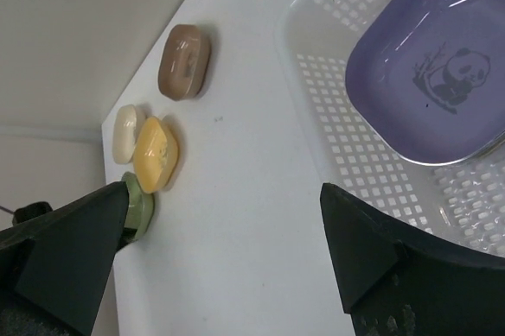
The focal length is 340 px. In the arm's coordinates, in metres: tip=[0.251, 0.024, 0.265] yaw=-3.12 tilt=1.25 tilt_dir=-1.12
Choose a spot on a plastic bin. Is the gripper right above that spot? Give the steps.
Plastic bin: pixel (358, 158)
Where the gripper would land: (450, 198)
Offset right in the image ≈ -0.047 m
Offset up in the image ≈ 0.035 m
Image right, in the arm's axes = (cos(yaw), sin(yaw)) = (cos(-3.12), sin(-3.12)) = (-1.000, -0.022)
Image up, in the arm's axes = (-sin(yaw), cos(yaw)) = (0.022, -1.000)
Move = offset right · image right + offset up · image up = -0.047 · (-1.000, -0.022) + 0.035 · (0.022, -1.000) = (0.048, -0.034) m
Goal = tip + move = (0.251, 0.024) + (0.048, -0.034) = (0.299, -0.010) m
Length of the move = √(0.048² + (-0.034)²) = 0.059 m
Lined up (within 0.02 m)? 0.059 ≥ 0.02, so no
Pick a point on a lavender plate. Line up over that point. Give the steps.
Lavender plate: pixel (436, 71)
Where the gripper would land: (450, 198)
Offset right in the image ≈ 0.012 m, ignoring height (the point only appears left of the landing spot because of the viewpoint)
Offset up in the image ≈ 0.107 m
Image right, in the arm's axes = (cos(yaw), sin(yaw)) = (cos(-3.12), sin(-3.12)) = (-1.000, -0.022)
Image up, in the arm's axes = (-sin(yaw), cos(yaw)) = (0.022, -1.000)
Move = offset right · image right + offset up · image up = 0.012 · (-1.000, -0.022) + 0.107 · (0.022, -1.000) = (-0.010, -0.107) m
Goal = tip + move = (0.251, 0.024) + (-0.010, -0.107) = (0.241, -0.083) m
Length of the move = √((-0.010)² + (-0.107)²) = 0.107 m
Already lined up (within 0.02 m)? 0.107 ≥ 0.02, so no
